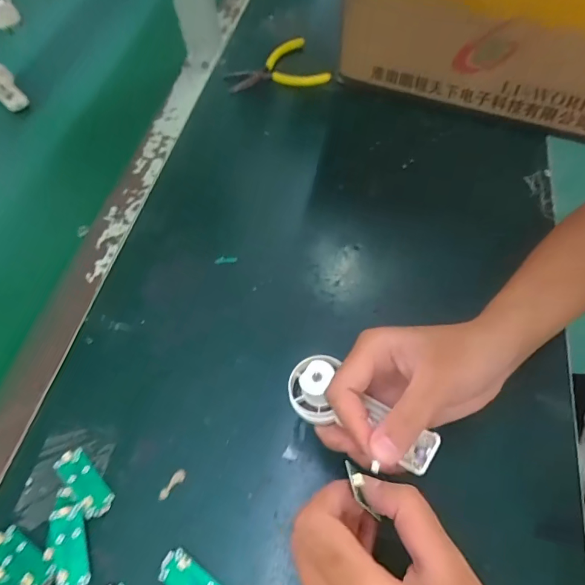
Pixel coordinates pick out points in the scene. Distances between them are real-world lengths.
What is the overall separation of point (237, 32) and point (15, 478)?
572mm

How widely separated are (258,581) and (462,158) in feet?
1.426

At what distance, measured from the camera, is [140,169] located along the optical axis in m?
0.464

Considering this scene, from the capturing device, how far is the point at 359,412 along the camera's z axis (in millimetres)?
236

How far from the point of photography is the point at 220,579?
275mm

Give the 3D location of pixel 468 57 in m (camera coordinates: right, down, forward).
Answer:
(0.173, -0.230, 0.427)

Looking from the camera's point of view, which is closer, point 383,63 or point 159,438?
point 159,438

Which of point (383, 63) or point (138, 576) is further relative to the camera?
point (383, 63)

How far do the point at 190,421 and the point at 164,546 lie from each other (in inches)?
3.21

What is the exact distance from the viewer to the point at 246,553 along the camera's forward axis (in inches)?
11.12

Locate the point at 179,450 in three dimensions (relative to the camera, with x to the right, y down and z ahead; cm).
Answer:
(-8.3, 11.6, 31.7)

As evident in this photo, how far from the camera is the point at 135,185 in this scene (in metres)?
0.454

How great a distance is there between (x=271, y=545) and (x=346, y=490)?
108 millimetres

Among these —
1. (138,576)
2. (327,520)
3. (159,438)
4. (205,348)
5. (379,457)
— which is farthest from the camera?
(205,348)

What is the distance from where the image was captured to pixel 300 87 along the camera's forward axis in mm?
521

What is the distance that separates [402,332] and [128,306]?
240 mm

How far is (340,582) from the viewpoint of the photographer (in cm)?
17.2

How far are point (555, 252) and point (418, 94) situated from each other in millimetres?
250

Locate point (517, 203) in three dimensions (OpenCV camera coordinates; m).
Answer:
(0.253, -0.100, 0.489)

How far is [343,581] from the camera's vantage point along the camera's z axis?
17.1 cm

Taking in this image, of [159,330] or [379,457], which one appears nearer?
[379,457]

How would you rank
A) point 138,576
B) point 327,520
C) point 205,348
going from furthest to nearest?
point 205,348 → point 138,576 → point 327,520

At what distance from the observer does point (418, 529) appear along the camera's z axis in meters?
0.199
